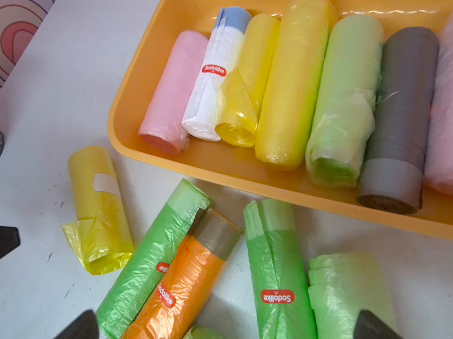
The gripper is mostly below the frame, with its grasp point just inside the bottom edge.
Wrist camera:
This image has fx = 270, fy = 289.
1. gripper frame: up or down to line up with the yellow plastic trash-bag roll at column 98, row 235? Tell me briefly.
It's down in the gripper's frame.
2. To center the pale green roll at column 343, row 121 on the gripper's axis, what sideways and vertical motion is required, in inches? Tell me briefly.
Move 3.7in to the right and 1.1in up.
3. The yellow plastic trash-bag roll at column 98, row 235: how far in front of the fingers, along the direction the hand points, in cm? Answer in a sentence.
Moving straight along its axis, the tool tip reaches the level of the yellow plastic trash-bag roll at column 98, row 235 after 15.2cm.
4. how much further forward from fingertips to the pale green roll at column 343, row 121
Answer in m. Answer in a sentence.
The forward offset of the pale green roll at column 343, row 121 from the gripper's fingertips along the approach axis is 0.147m.
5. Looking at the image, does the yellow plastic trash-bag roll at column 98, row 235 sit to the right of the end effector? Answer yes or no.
No.
